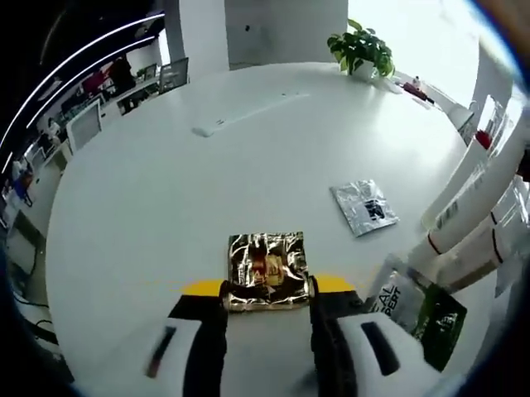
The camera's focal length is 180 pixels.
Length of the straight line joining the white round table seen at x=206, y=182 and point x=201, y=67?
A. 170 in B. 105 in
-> B
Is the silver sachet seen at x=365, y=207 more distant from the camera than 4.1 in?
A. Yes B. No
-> A
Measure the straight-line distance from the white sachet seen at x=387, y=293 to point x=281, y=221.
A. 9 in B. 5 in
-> B
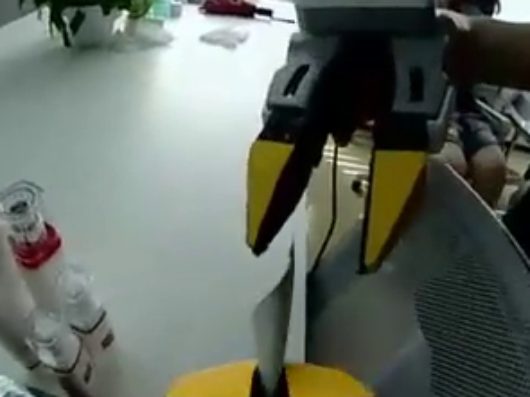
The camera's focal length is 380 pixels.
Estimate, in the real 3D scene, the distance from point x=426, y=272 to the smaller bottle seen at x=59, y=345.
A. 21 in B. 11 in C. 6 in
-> B
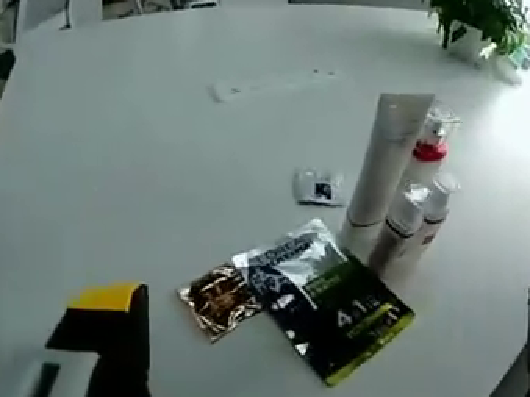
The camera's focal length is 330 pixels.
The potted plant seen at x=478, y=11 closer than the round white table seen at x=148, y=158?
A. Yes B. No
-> B
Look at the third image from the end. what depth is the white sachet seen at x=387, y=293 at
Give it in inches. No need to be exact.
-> 4 in
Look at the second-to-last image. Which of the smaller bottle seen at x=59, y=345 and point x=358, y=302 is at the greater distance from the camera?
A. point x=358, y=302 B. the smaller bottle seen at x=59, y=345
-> A
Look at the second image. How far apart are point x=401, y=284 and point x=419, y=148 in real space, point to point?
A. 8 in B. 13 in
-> A
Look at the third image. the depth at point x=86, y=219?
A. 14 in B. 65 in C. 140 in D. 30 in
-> A
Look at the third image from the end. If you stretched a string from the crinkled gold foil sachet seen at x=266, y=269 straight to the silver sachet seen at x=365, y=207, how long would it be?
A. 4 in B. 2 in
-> A
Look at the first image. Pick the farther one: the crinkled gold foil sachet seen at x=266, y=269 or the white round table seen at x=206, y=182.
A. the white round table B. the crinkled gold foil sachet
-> A
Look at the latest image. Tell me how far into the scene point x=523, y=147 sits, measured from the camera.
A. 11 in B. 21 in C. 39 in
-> B
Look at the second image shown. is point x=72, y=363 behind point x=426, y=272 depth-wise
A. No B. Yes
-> A
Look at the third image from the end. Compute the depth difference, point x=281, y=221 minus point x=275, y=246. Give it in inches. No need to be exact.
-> 1 in
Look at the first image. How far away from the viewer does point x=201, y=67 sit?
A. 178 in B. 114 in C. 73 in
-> C
